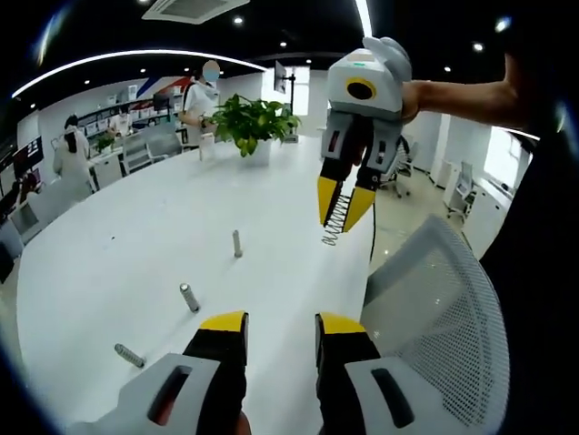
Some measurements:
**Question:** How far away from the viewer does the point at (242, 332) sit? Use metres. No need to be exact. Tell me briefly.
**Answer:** The camera is separated from the point at (242, 332) by 0.08 m.

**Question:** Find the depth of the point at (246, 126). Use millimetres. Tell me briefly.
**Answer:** The point at (246, 126) is at a depth of 694 mm.

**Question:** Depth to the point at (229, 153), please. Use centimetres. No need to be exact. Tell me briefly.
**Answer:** In this image, the depth of the point at (229, 153) is roughly 108 cm.

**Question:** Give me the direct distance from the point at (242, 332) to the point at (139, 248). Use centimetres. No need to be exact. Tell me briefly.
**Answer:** distance from the point at (242, 332) to the point at (139, 248) is roughly 41 cm

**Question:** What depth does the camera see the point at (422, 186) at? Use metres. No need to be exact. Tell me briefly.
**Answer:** The z-distance from the camera to the point at (422, 186) is 3.39 m.

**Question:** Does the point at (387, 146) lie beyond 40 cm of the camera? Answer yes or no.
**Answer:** No.

